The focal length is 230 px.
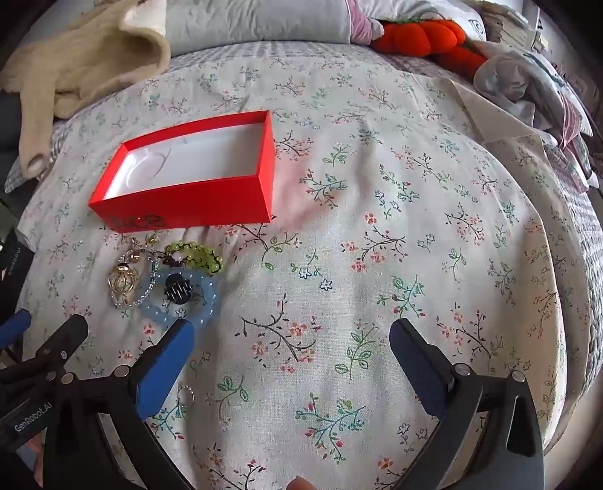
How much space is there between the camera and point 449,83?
0.297m

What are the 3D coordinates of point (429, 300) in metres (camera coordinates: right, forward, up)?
(0.110, 0.164, -0.037)

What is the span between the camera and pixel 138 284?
0.176 meters

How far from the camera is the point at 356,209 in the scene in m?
0.196

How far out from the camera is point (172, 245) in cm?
19.4

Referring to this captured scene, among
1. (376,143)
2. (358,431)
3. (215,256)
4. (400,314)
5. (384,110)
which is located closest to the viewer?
(358,431)

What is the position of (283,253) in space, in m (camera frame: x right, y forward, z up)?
(-0.009, 0.178, 0.001)

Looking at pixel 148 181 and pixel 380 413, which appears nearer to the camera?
pixel 380 413

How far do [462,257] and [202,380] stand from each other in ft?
0.800

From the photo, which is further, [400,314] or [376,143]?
[376,143]

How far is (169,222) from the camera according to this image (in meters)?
0.192

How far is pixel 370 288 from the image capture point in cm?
17.0

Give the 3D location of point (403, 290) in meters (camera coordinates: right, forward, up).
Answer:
(0.085, 0.168, -0.028)

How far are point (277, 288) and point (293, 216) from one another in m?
0.067

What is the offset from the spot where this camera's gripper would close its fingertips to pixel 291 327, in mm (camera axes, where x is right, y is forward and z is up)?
(-3, 25, -13)

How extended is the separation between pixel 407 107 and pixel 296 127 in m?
0.241

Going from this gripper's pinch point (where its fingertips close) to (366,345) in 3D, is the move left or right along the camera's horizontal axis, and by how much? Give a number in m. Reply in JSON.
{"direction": "right", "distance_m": 0.049}

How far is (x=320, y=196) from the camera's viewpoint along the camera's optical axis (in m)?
0.210

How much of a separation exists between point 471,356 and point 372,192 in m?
0.174

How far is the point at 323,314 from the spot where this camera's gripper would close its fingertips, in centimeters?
3.7

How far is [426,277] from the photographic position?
172 millimetres

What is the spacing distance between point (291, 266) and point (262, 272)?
0.073ft

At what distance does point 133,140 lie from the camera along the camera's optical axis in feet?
0.631

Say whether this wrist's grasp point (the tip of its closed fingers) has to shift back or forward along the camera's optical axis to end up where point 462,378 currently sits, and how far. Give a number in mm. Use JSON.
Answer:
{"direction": "back", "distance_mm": 74}

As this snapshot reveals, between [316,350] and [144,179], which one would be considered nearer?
[316,350]

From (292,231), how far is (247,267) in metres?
0.047

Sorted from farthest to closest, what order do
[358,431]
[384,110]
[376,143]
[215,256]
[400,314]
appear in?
[384,110] → [376,143] → [215,256] → [400,314] → [358,431]
